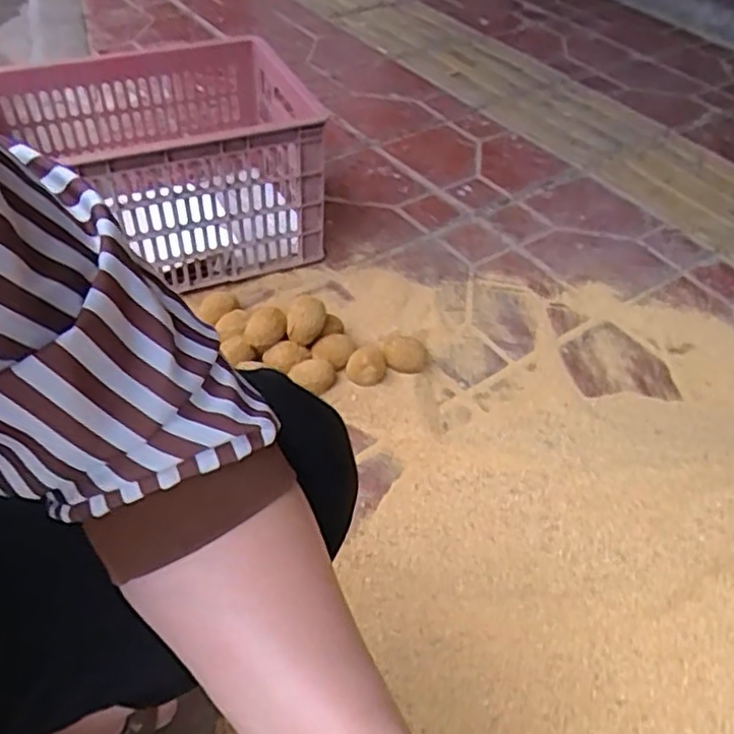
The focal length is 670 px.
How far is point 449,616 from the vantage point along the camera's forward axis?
2.080ft

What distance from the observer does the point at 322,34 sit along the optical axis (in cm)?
178.5

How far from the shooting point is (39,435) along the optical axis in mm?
234

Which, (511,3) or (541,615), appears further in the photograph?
(511,3)

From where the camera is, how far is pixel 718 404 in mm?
917

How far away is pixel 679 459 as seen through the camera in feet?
2.24

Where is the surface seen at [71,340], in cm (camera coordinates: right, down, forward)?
(-10.0, -0.9, 22.8)

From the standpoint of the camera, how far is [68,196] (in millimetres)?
261

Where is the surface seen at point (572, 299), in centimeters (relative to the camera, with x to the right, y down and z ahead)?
(32.0, -10.5, 104.4)

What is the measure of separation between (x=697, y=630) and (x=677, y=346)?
1.840ft

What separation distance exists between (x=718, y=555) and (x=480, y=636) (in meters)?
0.21

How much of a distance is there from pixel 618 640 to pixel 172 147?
76.0 cm

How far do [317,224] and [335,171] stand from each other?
10.34 inches

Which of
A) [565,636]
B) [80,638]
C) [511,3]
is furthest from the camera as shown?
[511,3]

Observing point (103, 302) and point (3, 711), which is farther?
point (3, 711)

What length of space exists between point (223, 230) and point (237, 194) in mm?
69

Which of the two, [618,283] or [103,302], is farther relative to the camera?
[618,283]

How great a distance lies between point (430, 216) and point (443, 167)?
182 mm

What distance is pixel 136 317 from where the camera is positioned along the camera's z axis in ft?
0.82

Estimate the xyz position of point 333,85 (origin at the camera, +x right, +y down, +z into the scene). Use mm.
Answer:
(-79, -670, 1600)

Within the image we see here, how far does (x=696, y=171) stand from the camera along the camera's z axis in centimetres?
129.9

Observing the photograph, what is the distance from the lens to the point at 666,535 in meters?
0.59

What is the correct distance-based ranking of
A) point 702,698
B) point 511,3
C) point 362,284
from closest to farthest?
point 702,698 → point 362,284 → point 511,3
